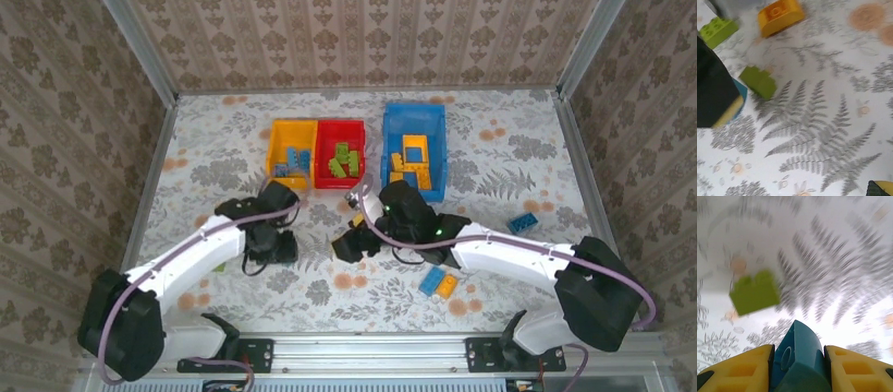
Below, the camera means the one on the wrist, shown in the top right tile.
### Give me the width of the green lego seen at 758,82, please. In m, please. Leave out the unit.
0.025

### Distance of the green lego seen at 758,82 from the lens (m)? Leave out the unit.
0.266

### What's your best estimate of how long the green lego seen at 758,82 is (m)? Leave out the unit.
0.044

